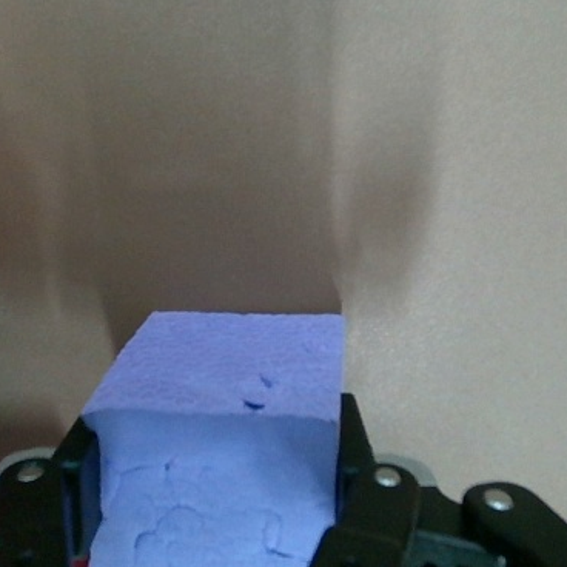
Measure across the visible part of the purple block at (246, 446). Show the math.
Real span ≈ 5.1 cm
Edge pixels: (102, 446), (338, 446)
Span in pixels = 338 - 102 = 236 px
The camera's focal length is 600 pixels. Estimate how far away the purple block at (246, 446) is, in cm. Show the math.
Distance = focal length * real span / span in pixels = 600 * 5.1 / 236 = 13.0 cm
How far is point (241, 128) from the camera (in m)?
0.168
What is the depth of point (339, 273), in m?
0.177
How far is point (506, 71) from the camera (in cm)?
16.1
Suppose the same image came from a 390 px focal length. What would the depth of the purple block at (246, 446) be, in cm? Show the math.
Distance = focal length * real span / span in pixels = 390 * 5.1 / 236 = 8.4 cm
